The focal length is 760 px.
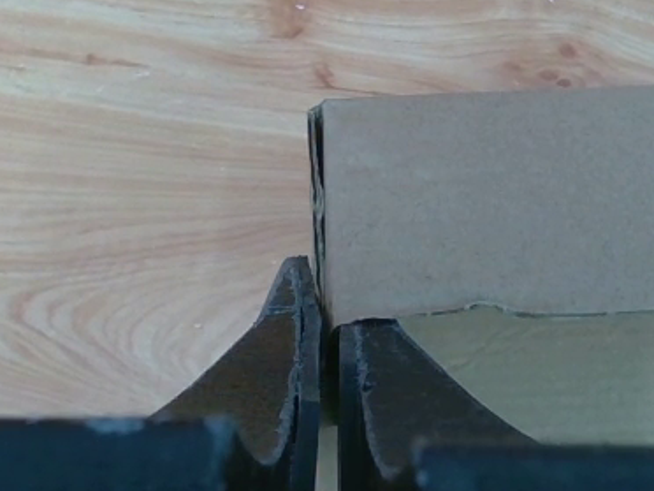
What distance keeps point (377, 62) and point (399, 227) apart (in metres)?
0.13

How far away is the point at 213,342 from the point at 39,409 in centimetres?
5.2

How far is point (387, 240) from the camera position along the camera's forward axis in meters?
0.12

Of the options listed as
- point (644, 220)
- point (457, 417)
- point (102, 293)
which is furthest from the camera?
point (102, 293)

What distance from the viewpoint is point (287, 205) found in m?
0.23

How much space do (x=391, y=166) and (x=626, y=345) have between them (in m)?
0.12

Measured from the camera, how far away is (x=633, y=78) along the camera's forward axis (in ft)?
0.77

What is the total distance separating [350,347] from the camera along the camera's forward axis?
10.2cm

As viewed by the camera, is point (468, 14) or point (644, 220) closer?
point (644, 220)

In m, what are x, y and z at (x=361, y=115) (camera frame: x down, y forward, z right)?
(-0.023, 0.133, 0.006)

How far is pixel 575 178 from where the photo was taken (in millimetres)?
126

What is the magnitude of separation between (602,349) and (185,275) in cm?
12.2

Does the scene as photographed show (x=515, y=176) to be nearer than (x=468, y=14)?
Yes

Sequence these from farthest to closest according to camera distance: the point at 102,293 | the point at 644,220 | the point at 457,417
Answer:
the point at 102,293 > the point at 644,220 > the point at 457,417

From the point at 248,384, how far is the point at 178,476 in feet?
0.18

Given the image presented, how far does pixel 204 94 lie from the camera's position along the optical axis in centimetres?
24.0

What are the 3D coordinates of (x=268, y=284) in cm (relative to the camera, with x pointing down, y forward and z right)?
(1.1, 22.6, -1.7)

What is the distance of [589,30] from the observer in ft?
0.79

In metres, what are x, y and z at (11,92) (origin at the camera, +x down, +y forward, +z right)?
(-0.050, 0.243, -0.102)

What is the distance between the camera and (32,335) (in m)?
0.23

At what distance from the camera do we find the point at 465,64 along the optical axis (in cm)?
23.9
